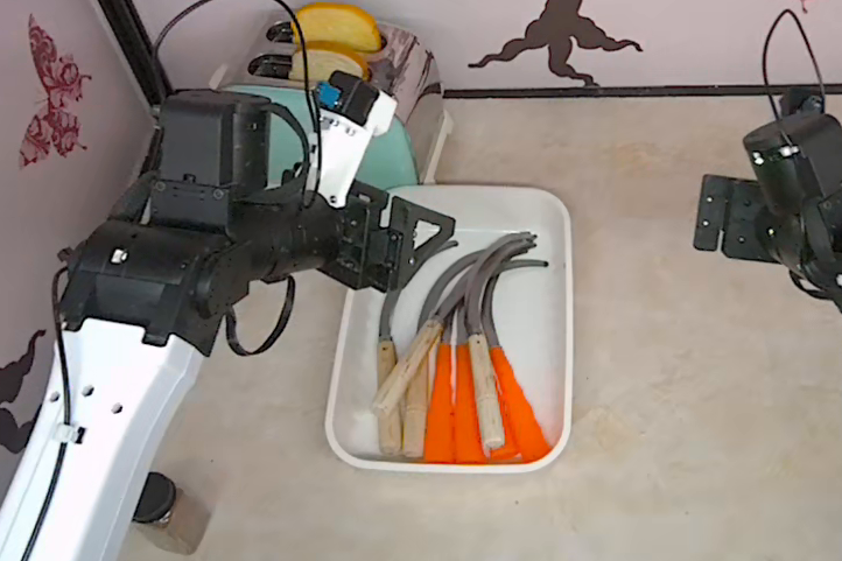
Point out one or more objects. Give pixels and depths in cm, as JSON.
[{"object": "small glass spice jar", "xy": [174, 518], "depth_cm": 78.7}]
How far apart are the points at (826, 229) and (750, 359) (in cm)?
44.0
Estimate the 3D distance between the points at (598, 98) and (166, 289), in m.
0.86
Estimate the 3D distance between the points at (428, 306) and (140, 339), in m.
0.57
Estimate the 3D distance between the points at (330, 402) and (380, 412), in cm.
5.2
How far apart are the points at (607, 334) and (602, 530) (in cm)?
22.1
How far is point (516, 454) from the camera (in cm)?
88.6
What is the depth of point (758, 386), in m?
0.95
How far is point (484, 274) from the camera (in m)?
1.01
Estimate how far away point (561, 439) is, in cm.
83.4
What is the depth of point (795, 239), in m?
0.61
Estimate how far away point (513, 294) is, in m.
1.03
